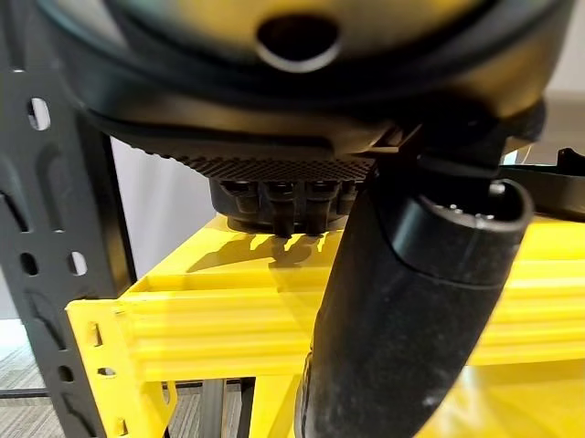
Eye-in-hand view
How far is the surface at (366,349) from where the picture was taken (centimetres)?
7.1 cm.

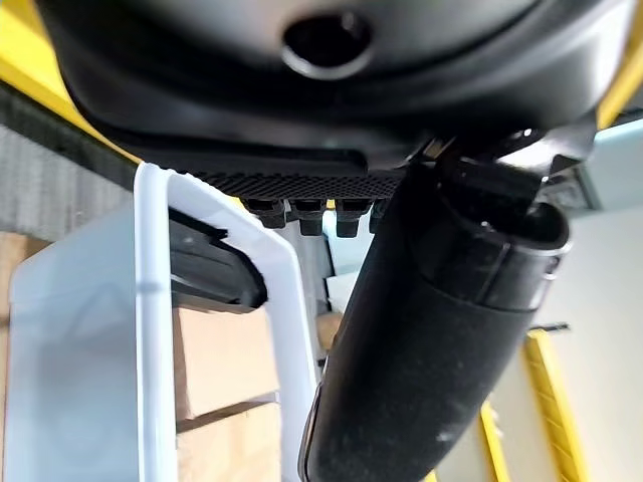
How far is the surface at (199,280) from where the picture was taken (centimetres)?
47.3 cm.

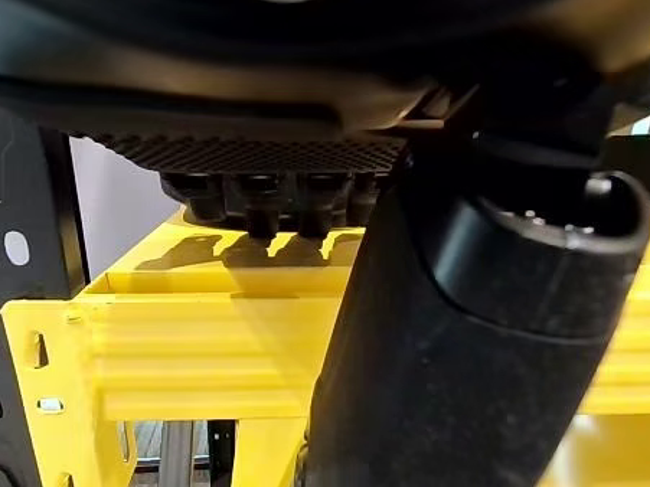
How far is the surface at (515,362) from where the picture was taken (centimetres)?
6.3 cm.

